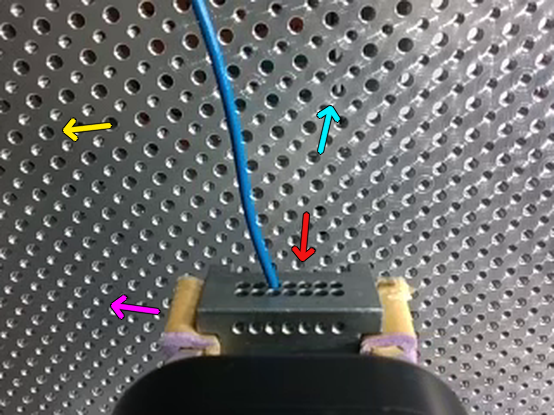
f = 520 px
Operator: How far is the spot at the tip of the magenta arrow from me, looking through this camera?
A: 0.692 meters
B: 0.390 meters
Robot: B
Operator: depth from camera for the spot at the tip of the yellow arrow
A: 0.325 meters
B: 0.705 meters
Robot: A
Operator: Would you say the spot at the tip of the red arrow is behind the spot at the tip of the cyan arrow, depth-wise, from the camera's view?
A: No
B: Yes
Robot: B
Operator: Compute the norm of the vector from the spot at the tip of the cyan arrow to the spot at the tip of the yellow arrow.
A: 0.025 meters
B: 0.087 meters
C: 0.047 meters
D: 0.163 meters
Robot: D
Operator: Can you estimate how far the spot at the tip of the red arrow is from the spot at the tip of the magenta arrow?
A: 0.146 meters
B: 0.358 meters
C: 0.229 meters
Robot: A
